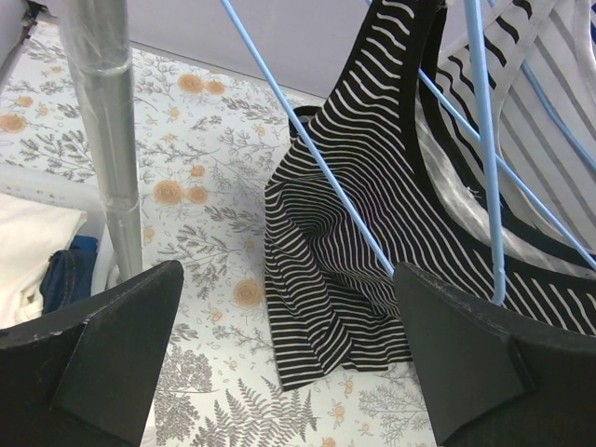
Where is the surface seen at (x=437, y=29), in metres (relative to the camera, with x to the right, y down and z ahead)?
(0.096, -0.130, 0.237)

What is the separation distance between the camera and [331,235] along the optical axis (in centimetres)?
43.8

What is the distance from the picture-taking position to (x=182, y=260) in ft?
1.611

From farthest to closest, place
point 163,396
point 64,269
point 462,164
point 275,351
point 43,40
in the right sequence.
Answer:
point 43,40
point 275,351
point 163,396
point 64,269
point 462,164

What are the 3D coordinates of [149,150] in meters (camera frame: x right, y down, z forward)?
(-0.207, -0.112, 0.532)

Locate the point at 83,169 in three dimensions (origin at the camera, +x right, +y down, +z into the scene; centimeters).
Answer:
(-28.2, -7.7, 49.3)

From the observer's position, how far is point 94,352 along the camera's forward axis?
0.086m

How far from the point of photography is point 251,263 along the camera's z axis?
1.704 ft

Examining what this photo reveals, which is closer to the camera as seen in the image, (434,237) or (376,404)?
(434,237)

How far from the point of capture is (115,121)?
15.4 centimetres

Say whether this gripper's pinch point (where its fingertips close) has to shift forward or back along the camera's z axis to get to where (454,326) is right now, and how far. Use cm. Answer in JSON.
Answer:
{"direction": "back", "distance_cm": 5.2}

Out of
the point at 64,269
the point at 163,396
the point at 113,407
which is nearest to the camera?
the point at 113,407

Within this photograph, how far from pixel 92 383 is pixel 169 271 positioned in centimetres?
5.5

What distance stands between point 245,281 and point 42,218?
0.821 feet

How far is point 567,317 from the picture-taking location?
10.12 inches

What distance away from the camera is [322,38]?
58.4 centimetres

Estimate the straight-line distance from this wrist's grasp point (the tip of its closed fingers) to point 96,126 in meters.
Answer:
0.102

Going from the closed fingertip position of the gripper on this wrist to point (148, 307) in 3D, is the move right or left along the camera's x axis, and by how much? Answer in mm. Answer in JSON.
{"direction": "left", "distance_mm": 45}

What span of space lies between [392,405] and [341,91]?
43.2 centimetres

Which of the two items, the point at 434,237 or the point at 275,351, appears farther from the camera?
the point at 275,351

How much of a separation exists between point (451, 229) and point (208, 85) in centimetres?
47.4

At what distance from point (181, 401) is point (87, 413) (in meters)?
0.394

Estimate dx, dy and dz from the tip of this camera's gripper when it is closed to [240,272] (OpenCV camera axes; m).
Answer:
(-0.068, 0.045, 0.360)

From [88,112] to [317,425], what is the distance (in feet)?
1.500

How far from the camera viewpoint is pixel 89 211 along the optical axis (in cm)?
39.4

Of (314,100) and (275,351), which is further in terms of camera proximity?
(314,100)

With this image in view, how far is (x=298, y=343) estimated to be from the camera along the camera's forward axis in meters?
0.487
